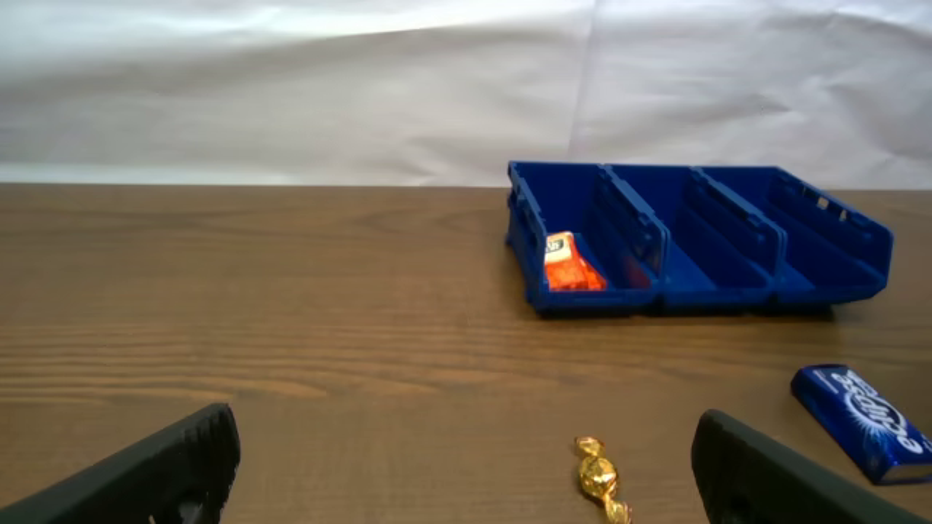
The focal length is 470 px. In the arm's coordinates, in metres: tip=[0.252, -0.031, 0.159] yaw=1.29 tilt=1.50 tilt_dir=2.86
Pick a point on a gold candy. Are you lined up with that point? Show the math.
Gold candy: pixel (597, 478)
Going straight down, the gripper lands: below the picture
Offset right in the picture ≈ 0.081 m
Offset up in the picture ≈ 0.102 m
Picture right, in the arm's axes = (cos(yaw), sin(yaw)) = (cos(1.29), sin(1.29)) = (0.277, 0.961)
Picture up, in the arm's axes = (-sin(yaw), cos(yaw)) = (-0.961, 0.277)
Move = offset right × picture right + offset up × picture up = 0.081 × (0.277, 0.961) + 0.102 × (-0.961, 0.277) = (-0.076, 0.106) m
Target = tip + move = (0.252, -0.031) + (-0.076, 0.106) = (0.176, 0.075) m
Length of the move = √((-0.076)² + 0.106²) = 0.130 m
Lined up (within 0.02 m)? 0.130 ≥ 0.02, so no
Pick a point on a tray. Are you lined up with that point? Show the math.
Tray: pixel (699, 239)
Going straight down, the gripper lands: below the picture
Offset right in the picture ≈ 0.219 m
Offset up in the picture ≈ 0.352 m
Picture right, in the arm's axes = (cos(yaw), sin(yaw)) = (cos(1.29), sin(1.29)) = (0.277, 0.961)
Picture up, in the arm's axes = (-sin(yaw), cos(yaw)) = (-0.961, 0.277)
Move = offset right × picture right + offset up × picture up = 0.219 × (0.277, 0.961) + 0.352 × (-0.961, 0.277) = (-0.278, 0.308) m
Target = tip + move = (0.252, -0.031) + (-0.278, 0.308) = (-0.026, 0.277) m
Length of the move = √((-0.278)² + 0.308²) = 0.415 m
Lined up (within 0.02 m)? 0.415 ≥ 0.02, so no
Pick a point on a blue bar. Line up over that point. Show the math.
Blue bar: pixel (859, 419)
Going straight down, the gripper lands: below the picture
Offset right in the picture ≈ 0.244 m
Offset up in the picture ≈ 0.147 m
Picture right, in the arm's axes = (cos(yaw), sin(yaw)) = (cos(1.29), sin(1.29)) = (0.277, 0.961)
Picture up, in the arm's axes = (-sin(yaw), cos(yaw)) = (-0.961, 0.277)
Move = offset right × picture right + offset up × picture up = 0.244 × (0.277, 0.961) + 0.147 × (-0.961, 0.277) = (-0.074, 0.275) m
Target = tip + move = (0.252, -0.031) + (-0.074, 0.275) = (0.178, 0.244) m
Length of the move = √((-0.074)² + 0.275²) = 0.285 m
Lined up before the move (within 0.02 m)? 0.285 ≥ 0.02, so no
